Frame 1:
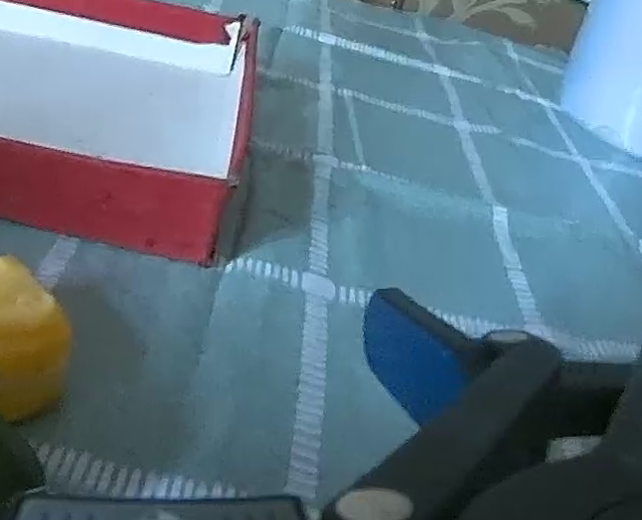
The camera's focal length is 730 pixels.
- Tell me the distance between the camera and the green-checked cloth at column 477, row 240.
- around 33.7 centimeters
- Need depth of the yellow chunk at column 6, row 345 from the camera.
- around 16.5 centimeters
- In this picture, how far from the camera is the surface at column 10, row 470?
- around 12.8 centimeters
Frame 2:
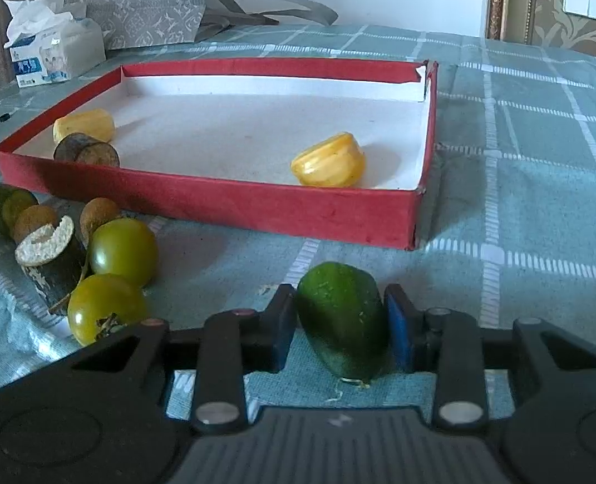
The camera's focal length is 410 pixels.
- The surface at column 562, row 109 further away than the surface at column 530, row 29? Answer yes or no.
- no
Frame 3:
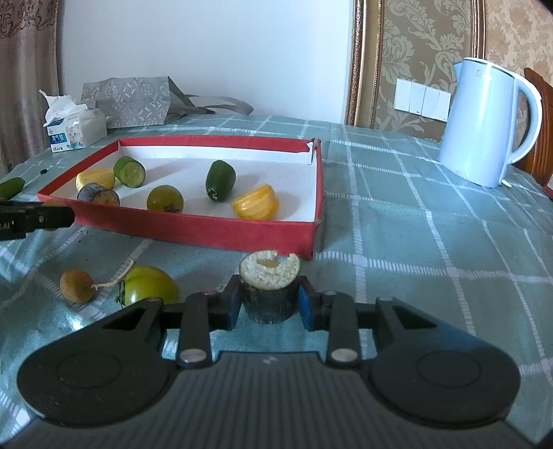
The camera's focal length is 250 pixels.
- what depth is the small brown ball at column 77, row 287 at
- around 13.9 centimeters
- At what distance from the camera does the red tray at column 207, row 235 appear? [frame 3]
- around 19.4 centimeters
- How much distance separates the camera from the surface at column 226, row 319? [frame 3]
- around 8.8 centimeters
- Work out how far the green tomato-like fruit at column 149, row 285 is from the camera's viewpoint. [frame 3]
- around 13.4 centimeters
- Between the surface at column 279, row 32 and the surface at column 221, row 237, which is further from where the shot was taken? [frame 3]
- the surface at column 279, row 32
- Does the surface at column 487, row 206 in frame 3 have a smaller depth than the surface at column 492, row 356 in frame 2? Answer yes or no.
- no
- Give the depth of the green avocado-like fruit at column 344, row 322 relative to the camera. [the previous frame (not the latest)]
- around 12.3 centimeters
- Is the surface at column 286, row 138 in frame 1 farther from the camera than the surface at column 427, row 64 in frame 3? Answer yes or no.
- no
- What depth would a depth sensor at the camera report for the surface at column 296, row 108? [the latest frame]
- around 74.5 centimeters
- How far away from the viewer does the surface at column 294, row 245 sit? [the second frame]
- around 20.8 centimeters
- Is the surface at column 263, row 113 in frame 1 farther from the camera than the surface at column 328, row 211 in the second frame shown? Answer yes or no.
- yes
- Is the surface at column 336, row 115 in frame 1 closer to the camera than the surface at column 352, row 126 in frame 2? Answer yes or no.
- no
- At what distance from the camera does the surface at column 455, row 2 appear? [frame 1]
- around 76.5 centimeters
